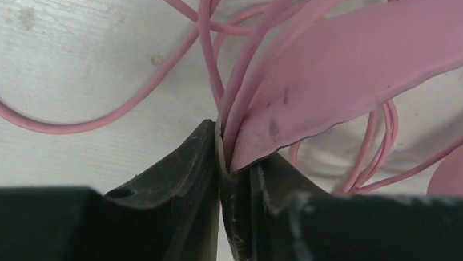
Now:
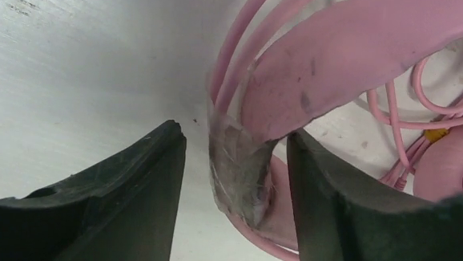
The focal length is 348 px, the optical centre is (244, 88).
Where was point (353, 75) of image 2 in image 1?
moved
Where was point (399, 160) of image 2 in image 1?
hidden
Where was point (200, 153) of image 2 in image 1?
hidden
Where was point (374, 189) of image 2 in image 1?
on the gripper
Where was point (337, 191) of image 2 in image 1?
on the gripper
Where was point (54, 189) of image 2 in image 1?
on the gripper
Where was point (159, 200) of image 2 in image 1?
on the gripper
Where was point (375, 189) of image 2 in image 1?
on the gripper
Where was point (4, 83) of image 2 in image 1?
out of view
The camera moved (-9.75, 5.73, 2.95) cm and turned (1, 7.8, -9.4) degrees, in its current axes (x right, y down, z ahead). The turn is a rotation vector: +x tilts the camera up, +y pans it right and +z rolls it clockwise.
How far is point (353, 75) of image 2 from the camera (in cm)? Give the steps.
In image 1: it moved, so can't triangulate
Depth by eye ≈ 9.1 cm
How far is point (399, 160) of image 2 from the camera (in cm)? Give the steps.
In image 1: hidden, so can't triangulate
Depth by eye ≈ 21.9 cm
